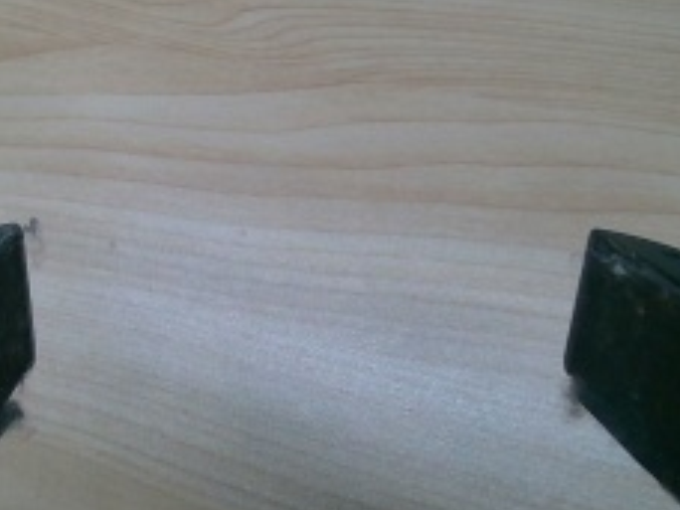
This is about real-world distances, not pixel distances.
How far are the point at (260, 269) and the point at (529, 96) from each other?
0.098 metres

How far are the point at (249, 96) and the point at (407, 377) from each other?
0.094 metres

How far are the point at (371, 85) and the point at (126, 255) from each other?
0.089 metres

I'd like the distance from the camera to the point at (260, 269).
0.158 metres

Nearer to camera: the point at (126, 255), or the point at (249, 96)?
The point at (126, 255)

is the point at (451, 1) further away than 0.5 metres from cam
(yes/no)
No

